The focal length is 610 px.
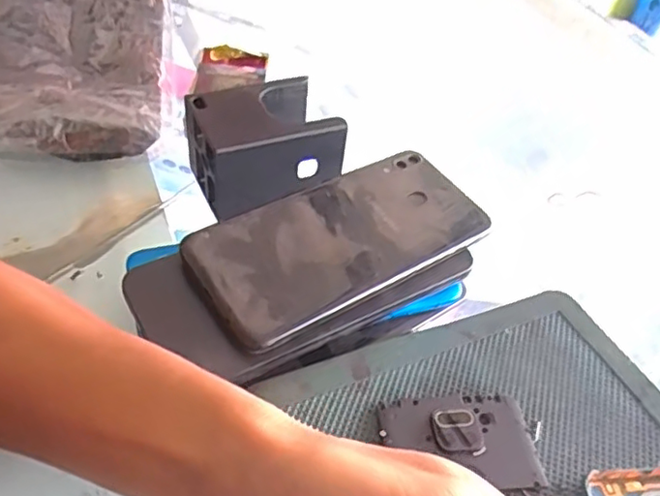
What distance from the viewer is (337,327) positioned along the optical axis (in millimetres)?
282

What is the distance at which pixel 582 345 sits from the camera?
1.050 feet

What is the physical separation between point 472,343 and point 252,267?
0.12 m

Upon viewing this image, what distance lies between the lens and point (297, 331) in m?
0.27

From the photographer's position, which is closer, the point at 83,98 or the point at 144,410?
the point at 144,410

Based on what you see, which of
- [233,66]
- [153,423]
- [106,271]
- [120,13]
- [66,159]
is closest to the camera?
[153,423]

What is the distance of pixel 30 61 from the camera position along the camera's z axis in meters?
0.42

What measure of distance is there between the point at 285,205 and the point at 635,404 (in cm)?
19.9

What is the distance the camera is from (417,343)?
1.005 feet

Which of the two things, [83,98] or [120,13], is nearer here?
[83,98]

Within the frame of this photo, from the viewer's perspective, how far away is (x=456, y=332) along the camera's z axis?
0.32 metres

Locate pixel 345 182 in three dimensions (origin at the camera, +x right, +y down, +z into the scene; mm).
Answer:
(8, -35, 326)

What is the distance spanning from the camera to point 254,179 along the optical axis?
346 mm

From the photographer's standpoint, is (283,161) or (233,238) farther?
(283,161)

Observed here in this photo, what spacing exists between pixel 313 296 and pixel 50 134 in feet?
0.65

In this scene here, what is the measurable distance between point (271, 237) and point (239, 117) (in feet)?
0.30

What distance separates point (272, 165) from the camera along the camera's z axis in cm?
34.6

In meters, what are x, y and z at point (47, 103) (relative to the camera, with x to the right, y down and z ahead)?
(-0.176, -0.090, 0.381)

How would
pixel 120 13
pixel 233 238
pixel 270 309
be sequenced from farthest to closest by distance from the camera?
pixel 120 13, pixel 233 238, pixel 270 309

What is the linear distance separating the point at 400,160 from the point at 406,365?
0.12m

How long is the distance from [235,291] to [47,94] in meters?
0.21

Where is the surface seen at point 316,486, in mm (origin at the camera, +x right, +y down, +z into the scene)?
(-4, 65, 167)

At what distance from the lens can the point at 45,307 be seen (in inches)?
9.32
